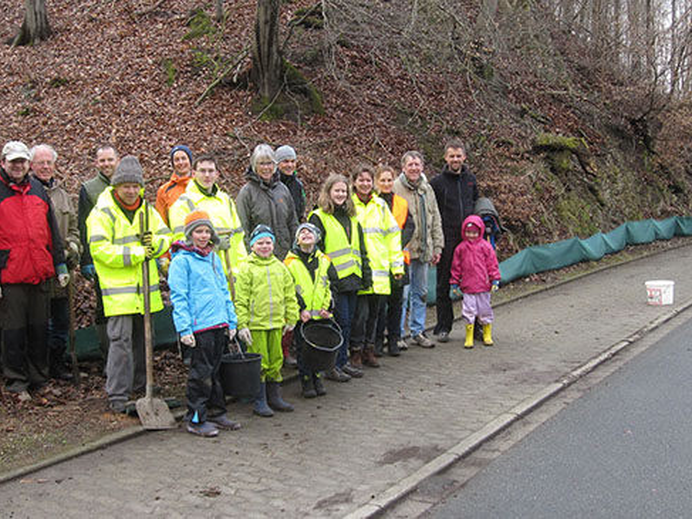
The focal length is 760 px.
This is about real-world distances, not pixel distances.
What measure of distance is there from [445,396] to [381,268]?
164 centimetres

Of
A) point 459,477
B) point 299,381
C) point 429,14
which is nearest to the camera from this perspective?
point 459,477

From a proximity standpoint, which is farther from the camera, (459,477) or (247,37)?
(247,37)

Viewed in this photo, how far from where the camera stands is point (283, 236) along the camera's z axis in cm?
798

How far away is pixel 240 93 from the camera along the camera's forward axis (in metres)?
16.2

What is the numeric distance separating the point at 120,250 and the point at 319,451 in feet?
7.74

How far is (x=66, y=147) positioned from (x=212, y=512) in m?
10.6

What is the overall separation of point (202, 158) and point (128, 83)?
10.5 meters

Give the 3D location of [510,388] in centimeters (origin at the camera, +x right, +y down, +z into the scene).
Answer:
(165, 130, 777)

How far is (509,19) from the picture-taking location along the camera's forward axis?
1852 cm

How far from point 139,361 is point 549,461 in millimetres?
3602

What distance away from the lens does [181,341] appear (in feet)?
20.3

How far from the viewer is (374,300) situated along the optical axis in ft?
28.1

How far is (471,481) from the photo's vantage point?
17.8 feet

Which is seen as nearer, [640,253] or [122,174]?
[122,174]

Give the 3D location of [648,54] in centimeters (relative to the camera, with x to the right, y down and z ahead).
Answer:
(886, -601, 2290)

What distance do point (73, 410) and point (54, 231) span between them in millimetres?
1663

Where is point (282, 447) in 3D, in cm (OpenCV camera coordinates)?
(-50, 146, 589)

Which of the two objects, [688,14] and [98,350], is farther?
[688,14]

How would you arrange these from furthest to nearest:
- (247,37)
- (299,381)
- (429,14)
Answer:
(247,37), (429,14), (299,381)

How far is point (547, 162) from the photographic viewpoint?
64.7ft

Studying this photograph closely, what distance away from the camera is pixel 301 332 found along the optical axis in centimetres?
722

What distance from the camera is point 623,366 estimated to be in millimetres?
8837
